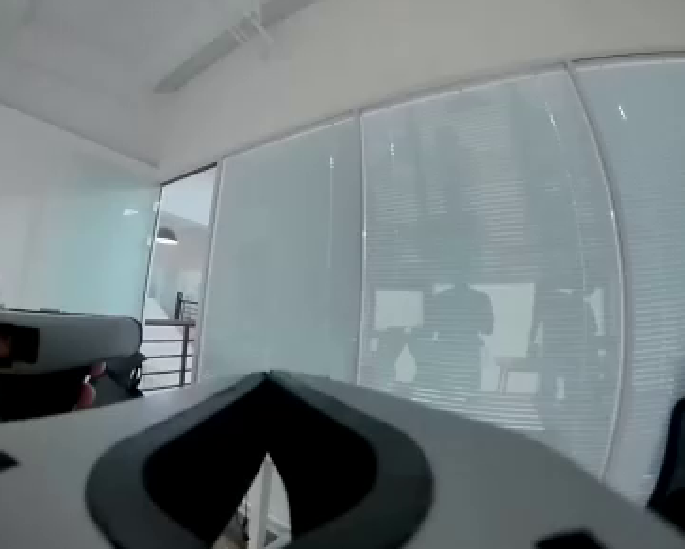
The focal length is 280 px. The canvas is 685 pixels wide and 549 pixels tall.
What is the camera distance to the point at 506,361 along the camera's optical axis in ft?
3.659

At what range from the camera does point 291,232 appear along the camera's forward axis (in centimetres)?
160.1

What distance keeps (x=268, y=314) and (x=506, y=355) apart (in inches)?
46.83

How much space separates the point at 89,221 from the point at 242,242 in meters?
1.460

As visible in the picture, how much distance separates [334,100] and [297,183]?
584 millimetres

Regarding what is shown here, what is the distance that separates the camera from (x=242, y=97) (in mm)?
1932

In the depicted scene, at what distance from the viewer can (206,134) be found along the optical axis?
6.753ft

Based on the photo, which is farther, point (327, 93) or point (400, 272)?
point (327, 93)

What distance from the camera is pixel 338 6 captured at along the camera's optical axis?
5.368ft

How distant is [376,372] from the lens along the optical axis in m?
1.326

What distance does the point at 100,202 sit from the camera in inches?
72.84

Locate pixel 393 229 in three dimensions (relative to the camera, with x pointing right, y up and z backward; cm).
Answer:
(24.7, 21.3, -136.9)

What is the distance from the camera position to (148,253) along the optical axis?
87.53 inches

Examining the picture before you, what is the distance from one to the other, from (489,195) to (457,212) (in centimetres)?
16.0

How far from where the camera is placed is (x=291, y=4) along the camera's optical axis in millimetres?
1745

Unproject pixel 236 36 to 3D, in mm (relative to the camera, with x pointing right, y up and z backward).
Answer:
(-805, 1957, -1755)

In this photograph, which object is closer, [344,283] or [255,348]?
[344,283]

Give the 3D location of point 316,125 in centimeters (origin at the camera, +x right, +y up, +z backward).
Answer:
(-14.3, 92.7, -162.4)

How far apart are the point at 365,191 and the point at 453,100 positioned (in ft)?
2.179

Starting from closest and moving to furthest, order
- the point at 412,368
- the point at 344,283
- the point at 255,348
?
the point at 412,368 < the point at 344,283 < the point at 255,348

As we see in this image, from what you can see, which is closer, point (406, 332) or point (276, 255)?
point (406, 332)

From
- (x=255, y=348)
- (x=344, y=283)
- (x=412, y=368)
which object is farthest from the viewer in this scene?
(x=255, y=348)

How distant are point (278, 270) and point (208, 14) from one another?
2160 mm
